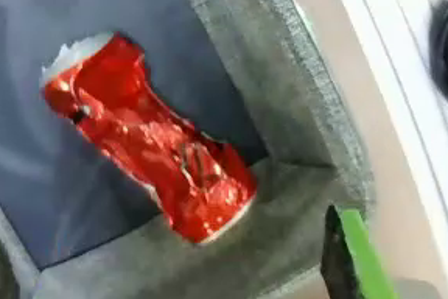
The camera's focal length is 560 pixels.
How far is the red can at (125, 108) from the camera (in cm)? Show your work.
Physical span ≈ 12.9 cm
Edge pixels: (63, 46), (237, 220)
Apparent span = sqrt((237 - 63)^2 + (220 - 46)^2) = 246 px
Distance from the camera = focal length * physical span / apparent span = 560 * 12.9 / 246 = 29.4 cm
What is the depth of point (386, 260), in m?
0.341
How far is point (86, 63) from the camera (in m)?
0.284
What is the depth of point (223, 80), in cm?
32.7
